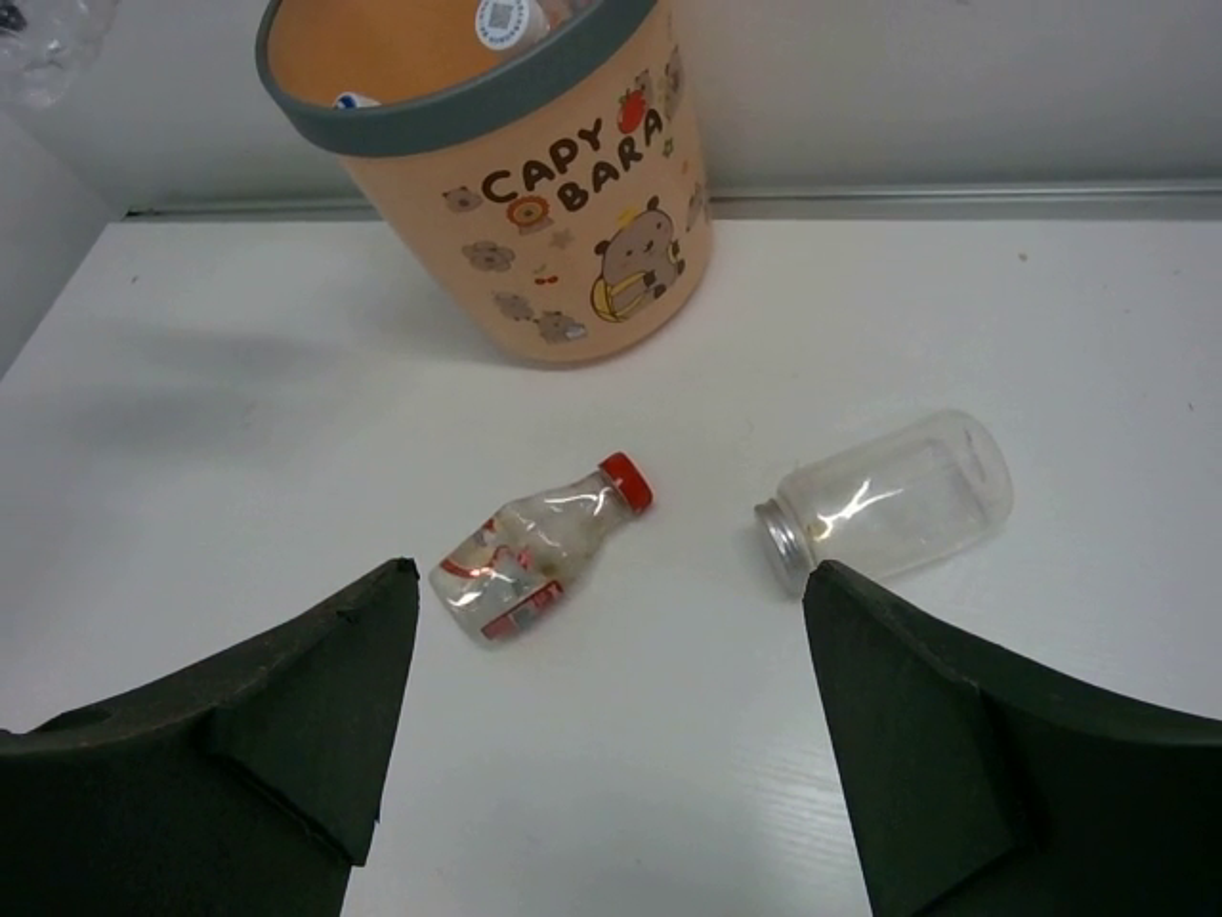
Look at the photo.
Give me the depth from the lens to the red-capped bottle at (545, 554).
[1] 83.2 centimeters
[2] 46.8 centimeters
2
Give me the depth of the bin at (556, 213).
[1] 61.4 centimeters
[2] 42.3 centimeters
2
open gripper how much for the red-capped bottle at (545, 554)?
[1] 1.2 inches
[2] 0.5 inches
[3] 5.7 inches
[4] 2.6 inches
4
